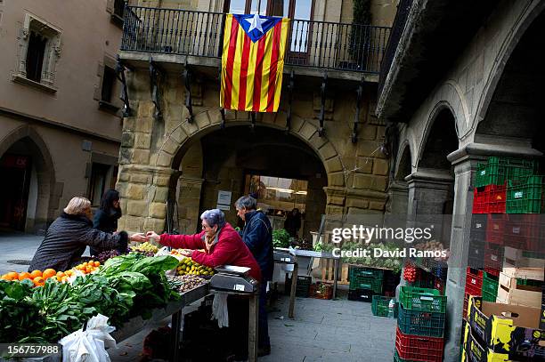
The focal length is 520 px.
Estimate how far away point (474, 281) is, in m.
5.297
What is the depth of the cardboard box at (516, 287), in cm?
412.9
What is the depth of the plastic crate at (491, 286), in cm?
482.4
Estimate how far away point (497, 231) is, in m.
4.855
